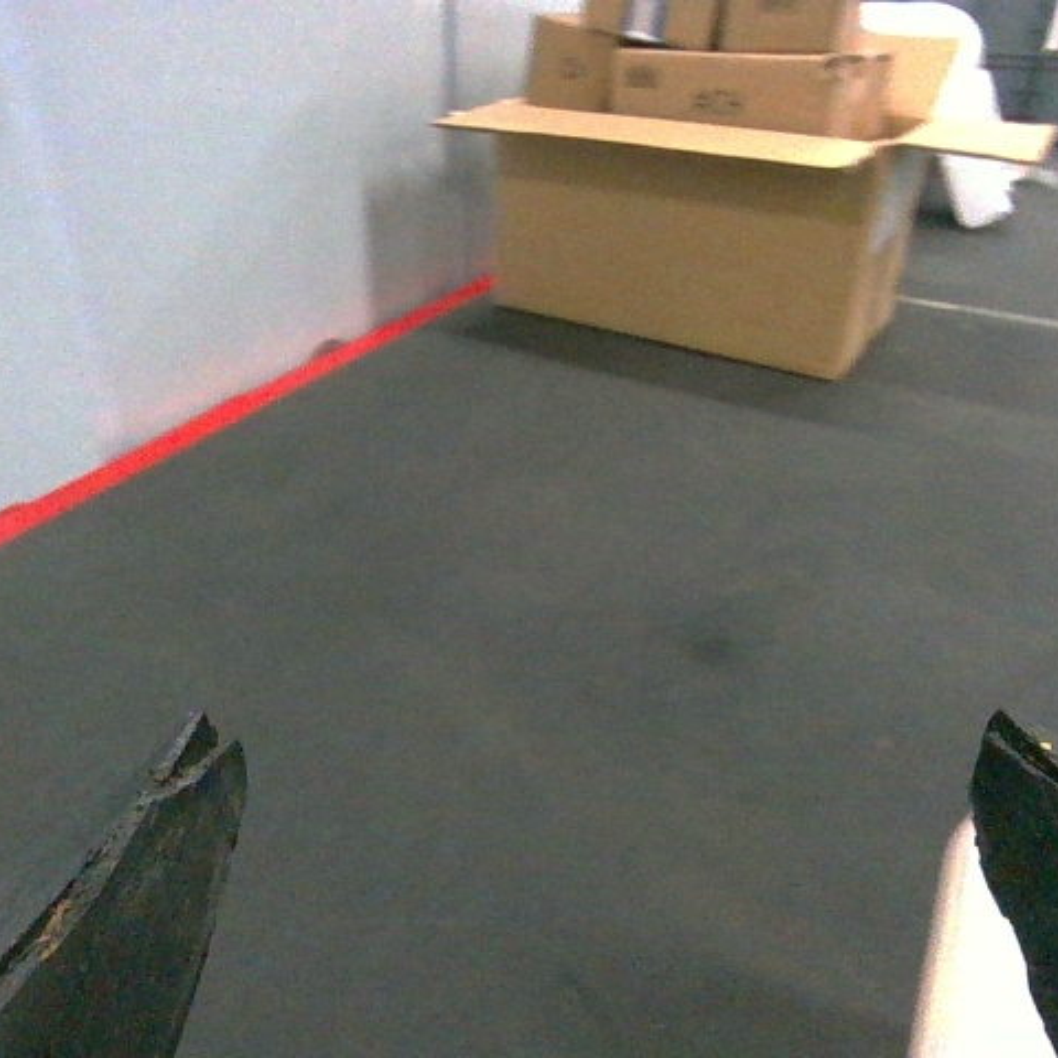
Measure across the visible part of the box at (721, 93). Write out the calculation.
Real size ≈ 30.7 cm
Edge pixels: (611, 91), (884, 96)
Size in the image = √((884 − 611)² + (96 − 91)²) = 273 px
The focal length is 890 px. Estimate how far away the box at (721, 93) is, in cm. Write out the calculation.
Distance from the camera = focal length × real size ÷ size in the image = 890 × 30.7 ÷ 273 = 100.1 cm
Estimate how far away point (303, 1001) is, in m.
0.401
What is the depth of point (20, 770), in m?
0.513
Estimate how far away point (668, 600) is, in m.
0.657
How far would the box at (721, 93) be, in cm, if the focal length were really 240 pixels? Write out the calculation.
Distance from the camera = focal length × real size ÷ size in the image = 240 × 30.7 ÷ 273 = 27.0 cm
